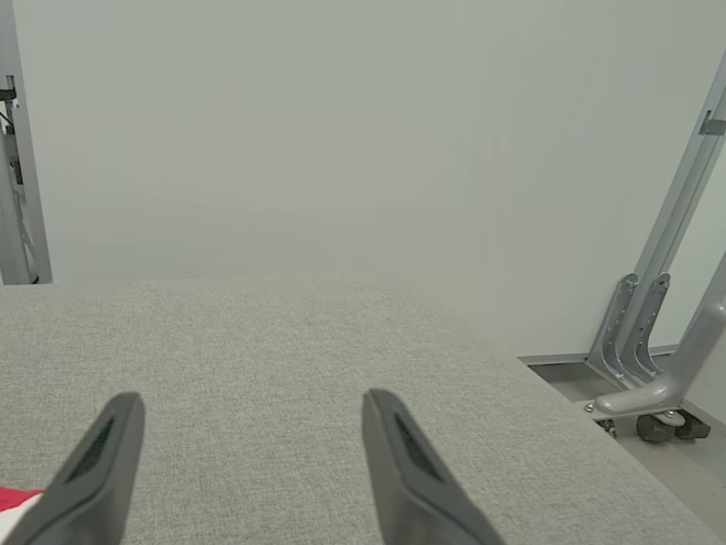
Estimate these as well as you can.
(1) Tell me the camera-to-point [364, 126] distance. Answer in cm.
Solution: 75.2 cm.
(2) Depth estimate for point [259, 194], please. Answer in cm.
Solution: 73.4 cm.
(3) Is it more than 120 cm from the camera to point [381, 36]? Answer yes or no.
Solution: No.
